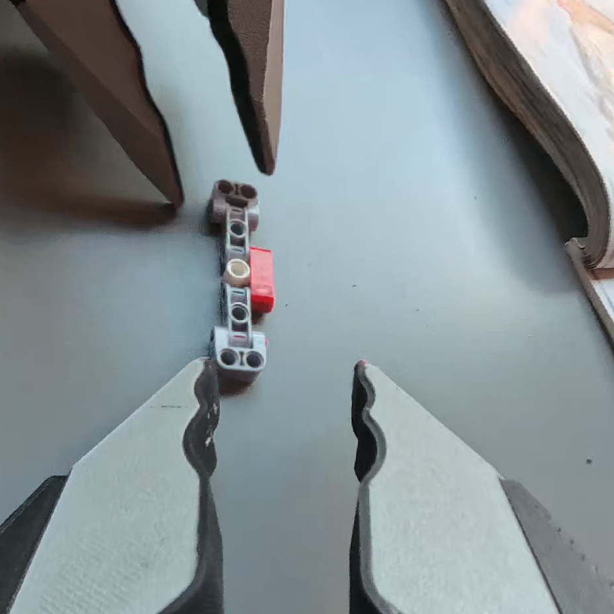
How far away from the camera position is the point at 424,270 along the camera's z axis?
0.222 metres

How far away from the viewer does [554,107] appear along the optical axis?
269 millimetres

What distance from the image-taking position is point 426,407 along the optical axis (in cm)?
18.9

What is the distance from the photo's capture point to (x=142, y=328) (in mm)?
163

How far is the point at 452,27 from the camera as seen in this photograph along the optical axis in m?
0.315

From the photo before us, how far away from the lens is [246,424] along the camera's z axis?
0.522ft

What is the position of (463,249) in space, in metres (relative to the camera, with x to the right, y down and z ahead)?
(0.065, -0.020, 0.237)

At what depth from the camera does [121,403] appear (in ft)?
0.486

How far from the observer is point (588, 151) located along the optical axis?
0.837ft

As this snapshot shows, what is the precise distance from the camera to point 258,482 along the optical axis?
0.494ft
